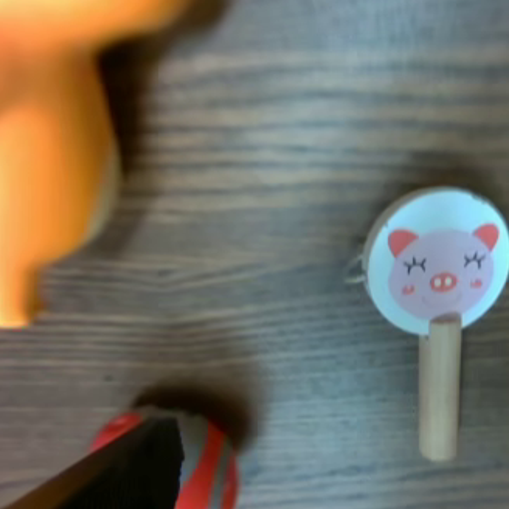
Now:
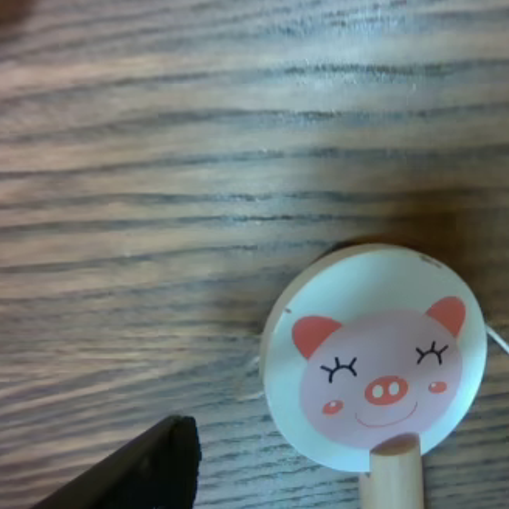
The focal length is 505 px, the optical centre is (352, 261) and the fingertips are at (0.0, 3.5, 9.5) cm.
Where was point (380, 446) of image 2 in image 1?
[436, 318]
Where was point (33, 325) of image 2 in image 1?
[206, 230]
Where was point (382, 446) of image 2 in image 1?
[437, 318]
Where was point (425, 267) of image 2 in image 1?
[475, 203]
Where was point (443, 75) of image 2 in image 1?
[496, 74]
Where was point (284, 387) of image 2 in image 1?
[379, 274]
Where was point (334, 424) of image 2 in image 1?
[408, 301]
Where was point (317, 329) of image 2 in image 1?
[403, 238]
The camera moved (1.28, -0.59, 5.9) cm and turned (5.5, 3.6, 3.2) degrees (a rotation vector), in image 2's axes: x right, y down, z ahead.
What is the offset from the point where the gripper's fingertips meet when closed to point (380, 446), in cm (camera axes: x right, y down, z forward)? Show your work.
Same point in image 1: (436, 318)
Lens distortion: small
Corrected for the turn = (436, 318) rotated by (-5.5, -3.6, -3.2) degrees = (409, 363)
Parallax in y = 363 − 446 = -83 px
Pixels from centre = 363 − 261 = 102 px
Depth = (focal length × move down − pixels from centre × move ahead) / parallax = (505 × (-0.59) − 102 × 5.9) / (-83) = (-297.95 − 601.8) / (-83) = -899.75 / (-83) = 10.8 cm
Right of the camera = (x − centre x) × depth / focal length = (380 − 352) × 10.8 / 505 = 0.6 cm
Down from the camera = (y − centre y) × depth / focal length = (446 − 261) × 10.8 / 505 = 4.0 cm
Offset = (right, down, depth) − fingertips = (0.6, 4.0, 10.8) − (0.0, 3.5, 9.5) = (0.6, 0.5, 1.3) cm
Between the fingers? maybe
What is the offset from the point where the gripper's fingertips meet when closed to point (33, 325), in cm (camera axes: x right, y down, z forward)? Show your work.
Same point in image 1: (206, 230)
Lens distortion: small
Corrected for the turn = (206, 230) rotated by (-5.5, -3.6, -3.2) degrees = (171, 288)
Parallax in x = 171 − 33 = 138 px
Pixels from centre = 171 − 352 = -181 px
Depth = (focal length × move right − pixels from centre × move ahead) / parallax = (505 × 1.28 − (-181) × 5.9) / 138 = (646.4 − (-1067.9)) / 138 = 1714.3 / 138 = 12.4 cm
Right of the camera = (x − centre x) × depth / focal length = (33 − 352) × 12.4 / 505 = -7.8 cm
Down from the camera = (y − centre y) × depth / focal length = (325 − 261) × 12.4 / 505 = 1.6 cm
Offset = (right, down, depth) − fingertips = (-7.8, 1.6, 12.4) − (0.0, 3.5, 9.5) = (-7.8, -1.9, 2.9) cm
Between the fingers? no
